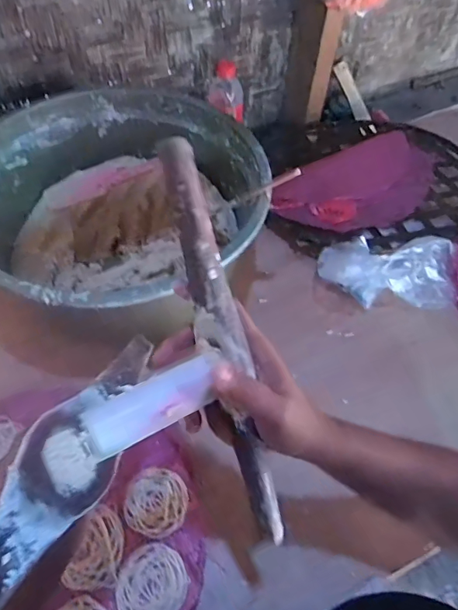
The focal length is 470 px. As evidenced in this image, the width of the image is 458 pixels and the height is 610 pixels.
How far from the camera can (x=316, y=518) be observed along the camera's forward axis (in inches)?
21.13

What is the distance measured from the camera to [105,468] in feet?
1.08

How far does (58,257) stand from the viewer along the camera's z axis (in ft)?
2.27

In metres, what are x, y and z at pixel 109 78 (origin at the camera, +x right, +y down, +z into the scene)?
(-0.213, -0.402, 0.835)

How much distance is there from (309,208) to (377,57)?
53.8 cm

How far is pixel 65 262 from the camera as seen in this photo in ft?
2.30

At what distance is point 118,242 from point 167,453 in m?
0.36

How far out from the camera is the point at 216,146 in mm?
739

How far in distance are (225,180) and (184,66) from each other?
11.37 inches

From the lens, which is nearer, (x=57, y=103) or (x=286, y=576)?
(x=286, y=576)

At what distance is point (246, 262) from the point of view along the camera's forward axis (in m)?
0.74

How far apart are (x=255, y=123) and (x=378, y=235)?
1.522 feet

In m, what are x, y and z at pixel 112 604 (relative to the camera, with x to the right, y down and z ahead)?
(-0.118, 0.304, 0.477)

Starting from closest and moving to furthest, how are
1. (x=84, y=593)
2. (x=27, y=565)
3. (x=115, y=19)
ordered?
1. (x=27, y=565)
2. (x=84, y=593)
3. (x=115, y=19)

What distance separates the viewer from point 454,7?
1072 mm

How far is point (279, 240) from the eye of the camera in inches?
31.05

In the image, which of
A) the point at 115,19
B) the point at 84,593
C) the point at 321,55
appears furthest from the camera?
the point at 321,55

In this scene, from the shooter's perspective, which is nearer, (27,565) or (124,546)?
(27,565)

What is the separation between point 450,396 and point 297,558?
285mm

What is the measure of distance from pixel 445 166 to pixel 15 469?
87.0 centimetres

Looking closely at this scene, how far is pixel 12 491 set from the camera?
27.8 cm

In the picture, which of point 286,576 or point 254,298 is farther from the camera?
point 254,298

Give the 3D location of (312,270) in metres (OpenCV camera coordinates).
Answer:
(0.132, -0.054, 0.741)
